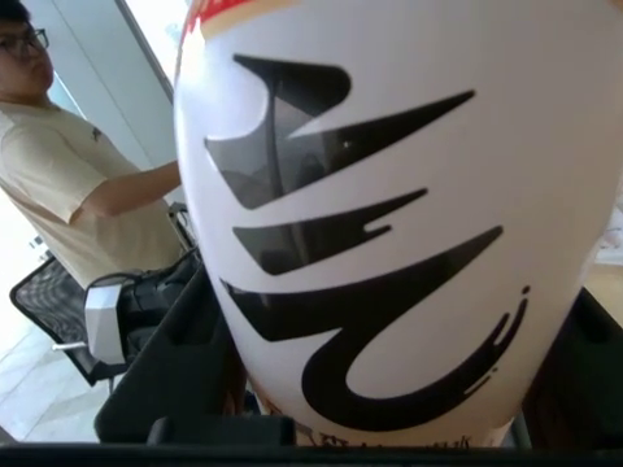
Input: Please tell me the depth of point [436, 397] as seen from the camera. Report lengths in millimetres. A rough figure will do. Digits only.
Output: 69
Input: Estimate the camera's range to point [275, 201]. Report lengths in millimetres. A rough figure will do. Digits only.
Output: 56
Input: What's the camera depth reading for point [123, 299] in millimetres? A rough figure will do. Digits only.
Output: 592
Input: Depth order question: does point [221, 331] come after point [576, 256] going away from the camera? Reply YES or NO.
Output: YES
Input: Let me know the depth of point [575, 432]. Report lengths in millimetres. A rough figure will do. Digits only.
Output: 67
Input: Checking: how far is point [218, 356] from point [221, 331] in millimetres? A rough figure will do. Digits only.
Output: 7
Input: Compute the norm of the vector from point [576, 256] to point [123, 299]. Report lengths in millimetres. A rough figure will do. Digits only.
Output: 614
